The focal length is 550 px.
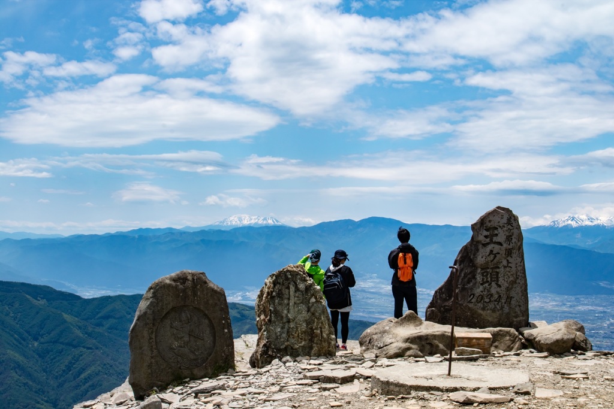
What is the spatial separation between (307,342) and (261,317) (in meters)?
1.39

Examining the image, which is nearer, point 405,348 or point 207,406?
point 207,406

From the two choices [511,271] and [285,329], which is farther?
[511,271]

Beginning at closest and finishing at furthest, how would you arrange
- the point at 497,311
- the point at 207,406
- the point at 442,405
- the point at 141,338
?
the point at 442,405, the point at 207,406, the point at 141,338, the point at 497,311

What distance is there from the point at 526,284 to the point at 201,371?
9446 millimetres

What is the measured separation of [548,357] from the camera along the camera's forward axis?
1262 centimetres

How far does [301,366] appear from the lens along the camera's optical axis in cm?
1184

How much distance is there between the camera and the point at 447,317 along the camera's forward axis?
15.9 m

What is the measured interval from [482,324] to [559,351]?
272 centimetres

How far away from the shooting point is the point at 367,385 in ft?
32.5

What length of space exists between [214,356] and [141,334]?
1.69 meters

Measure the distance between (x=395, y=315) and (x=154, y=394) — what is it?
7052 mm

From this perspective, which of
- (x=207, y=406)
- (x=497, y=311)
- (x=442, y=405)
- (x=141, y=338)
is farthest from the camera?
(x=497, y=311)

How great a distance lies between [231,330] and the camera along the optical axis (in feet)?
42.1

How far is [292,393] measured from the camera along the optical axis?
9.85m

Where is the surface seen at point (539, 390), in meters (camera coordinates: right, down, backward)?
(3.76, 3.01, -8.93)

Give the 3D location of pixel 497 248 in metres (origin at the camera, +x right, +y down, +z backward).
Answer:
(5.46, 1.26, -15.82)

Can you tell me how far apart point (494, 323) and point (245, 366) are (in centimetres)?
706

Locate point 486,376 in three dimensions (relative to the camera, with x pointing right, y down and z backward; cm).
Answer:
(312, 300, -958)

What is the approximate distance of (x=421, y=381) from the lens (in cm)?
910

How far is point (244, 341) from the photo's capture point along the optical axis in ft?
62.0

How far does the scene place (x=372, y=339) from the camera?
13516mm

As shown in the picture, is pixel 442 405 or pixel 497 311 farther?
pixel 497 311
